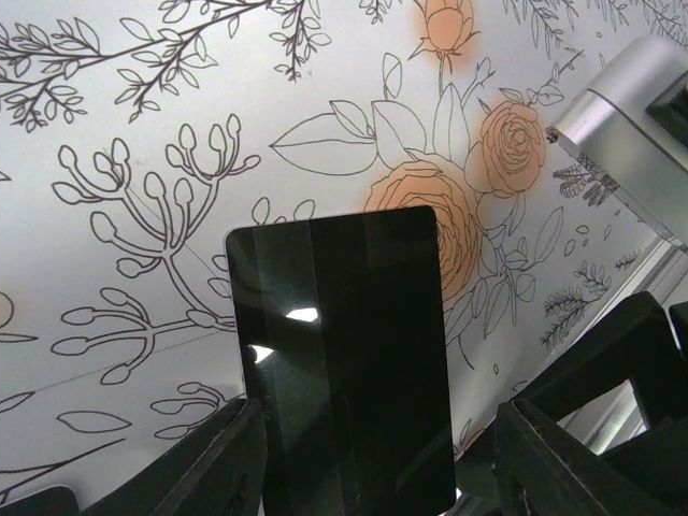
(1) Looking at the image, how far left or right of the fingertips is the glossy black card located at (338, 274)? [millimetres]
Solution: left by 10
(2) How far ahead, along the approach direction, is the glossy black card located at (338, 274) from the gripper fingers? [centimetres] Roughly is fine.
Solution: 2
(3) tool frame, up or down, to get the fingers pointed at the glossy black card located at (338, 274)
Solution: up
